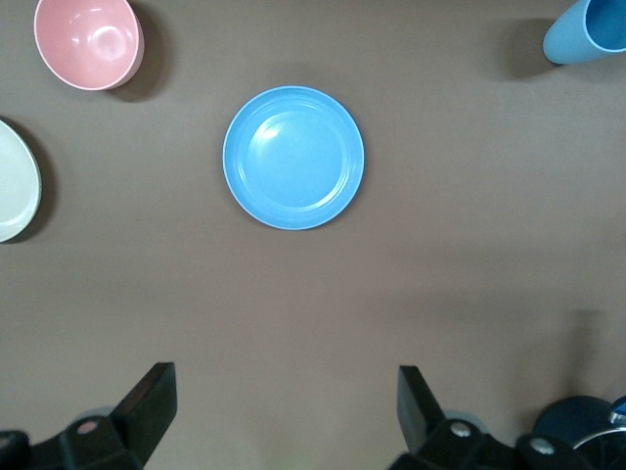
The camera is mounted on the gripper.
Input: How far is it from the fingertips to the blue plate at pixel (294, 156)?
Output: Looks like 42.2 cm.
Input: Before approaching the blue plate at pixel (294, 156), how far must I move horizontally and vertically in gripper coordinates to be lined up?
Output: Shift 1.5 cm left and 13.0 cm up.
